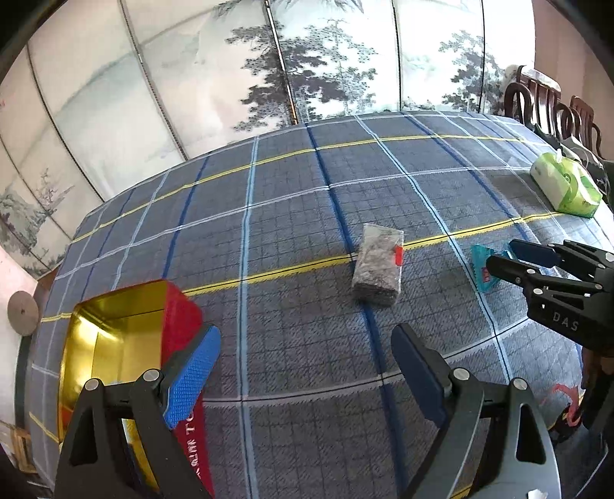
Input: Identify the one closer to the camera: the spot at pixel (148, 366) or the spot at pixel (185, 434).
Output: spot at pixel (185, 434)
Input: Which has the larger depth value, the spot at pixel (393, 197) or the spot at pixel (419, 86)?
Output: spot at pixel (419, 86)
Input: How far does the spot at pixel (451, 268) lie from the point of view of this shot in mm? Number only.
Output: 183
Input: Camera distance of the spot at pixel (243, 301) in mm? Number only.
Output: 202
